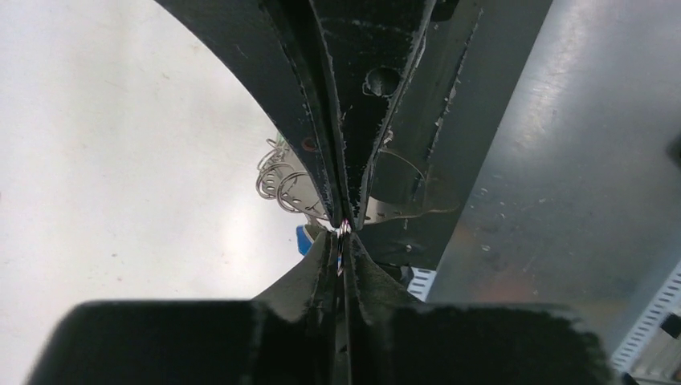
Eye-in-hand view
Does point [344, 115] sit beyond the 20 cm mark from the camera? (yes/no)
No.
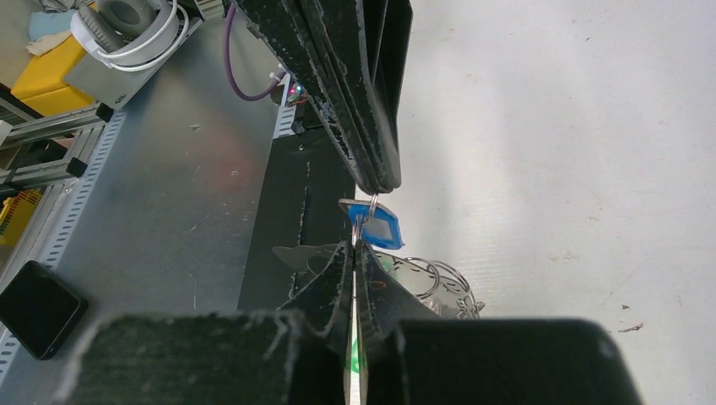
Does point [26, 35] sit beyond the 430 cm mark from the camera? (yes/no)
No.
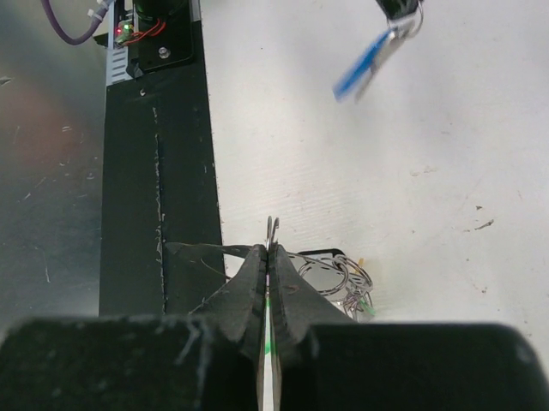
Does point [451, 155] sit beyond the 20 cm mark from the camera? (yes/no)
Yes.
